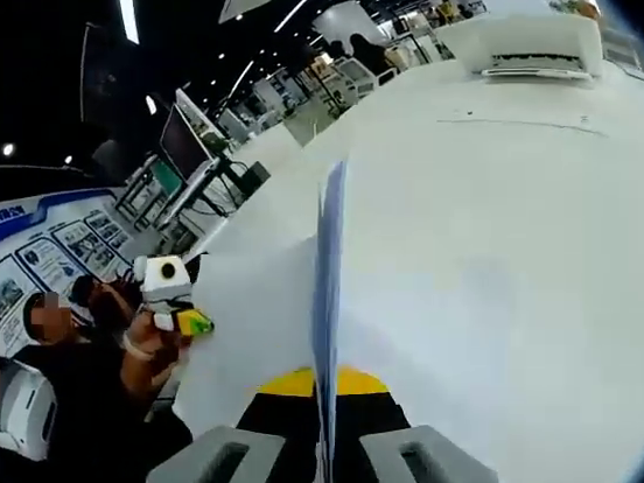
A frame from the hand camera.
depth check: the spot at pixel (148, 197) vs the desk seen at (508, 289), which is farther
spot at pixel (148, 197)
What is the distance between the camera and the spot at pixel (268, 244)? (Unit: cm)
38.4
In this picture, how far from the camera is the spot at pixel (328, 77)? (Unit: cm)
379.2
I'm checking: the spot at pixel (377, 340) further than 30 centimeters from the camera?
no
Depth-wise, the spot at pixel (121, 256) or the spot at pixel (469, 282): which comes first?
spot at pixel (469, 282)
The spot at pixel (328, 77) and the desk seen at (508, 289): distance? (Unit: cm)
476.7
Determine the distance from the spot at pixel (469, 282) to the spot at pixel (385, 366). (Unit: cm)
8.5
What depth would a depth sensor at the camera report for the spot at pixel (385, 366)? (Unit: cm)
14.8
